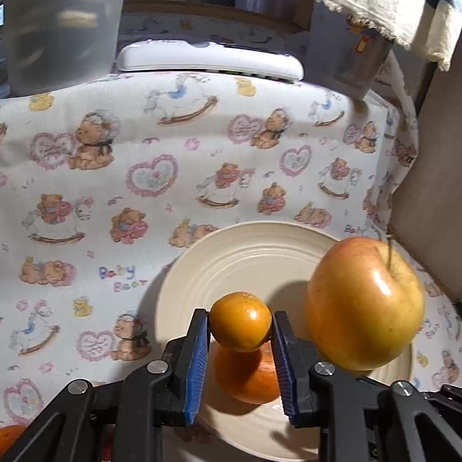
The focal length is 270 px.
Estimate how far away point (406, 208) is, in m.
0.32
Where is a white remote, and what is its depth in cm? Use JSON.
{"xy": [150, 54], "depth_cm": 13.3}
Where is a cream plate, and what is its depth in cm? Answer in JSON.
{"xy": [268, 259], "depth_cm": 23.1}
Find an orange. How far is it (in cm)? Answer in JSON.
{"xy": [239, 320], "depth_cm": 10.8}
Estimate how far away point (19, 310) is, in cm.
15.7
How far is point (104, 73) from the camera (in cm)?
12.6
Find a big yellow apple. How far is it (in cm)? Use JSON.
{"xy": [365, 299], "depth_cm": 13.4}
